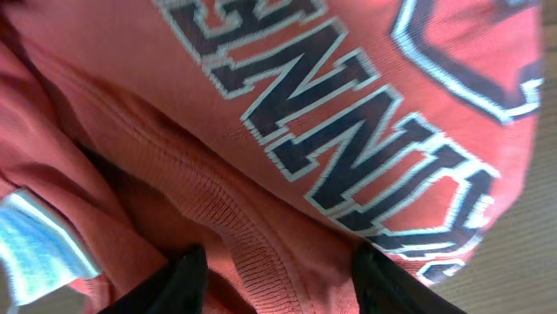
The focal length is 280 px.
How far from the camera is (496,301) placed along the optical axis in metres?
0.194

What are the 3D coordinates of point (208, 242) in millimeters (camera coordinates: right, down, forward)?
(-26, 30, 99)

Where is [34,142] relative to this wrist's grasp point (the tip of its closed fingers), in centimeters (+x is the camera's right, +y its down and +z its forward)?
(-7.8, -3.8, -0.6)

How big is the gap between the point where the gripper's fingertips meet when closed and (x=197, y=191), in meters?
0.035

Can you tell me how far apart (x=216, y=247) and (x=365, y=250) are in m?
0.051

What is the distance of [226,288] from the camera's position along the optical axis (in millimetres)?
101

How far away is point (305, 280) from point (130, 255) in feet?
0.194

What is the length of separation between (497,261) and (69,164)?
0.807ft

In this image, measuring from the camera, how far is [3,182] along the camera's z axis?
0.086 metres

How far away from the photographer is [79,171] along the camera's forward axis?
0.093m

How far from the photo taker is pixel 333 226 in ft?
0.342

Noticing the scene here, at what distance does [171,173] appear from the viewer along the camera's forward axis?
9.6cm

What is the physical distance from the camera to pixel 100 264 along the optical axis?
0.090 m

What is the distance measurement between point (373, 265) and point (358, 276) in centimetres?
1.6

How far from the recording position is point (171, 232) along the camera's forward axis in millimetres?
98

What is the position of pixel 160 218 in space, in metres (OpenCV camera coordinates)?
(-0.042, 0.021, 0.098)

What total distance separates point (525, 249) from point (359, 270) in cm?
17.5

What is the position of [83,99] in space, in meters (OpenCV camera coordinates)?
(-0.066, -0.019, 0.094)

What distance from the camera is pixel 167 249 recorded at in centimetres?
9.8

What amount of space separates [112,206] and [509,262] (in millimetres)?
239
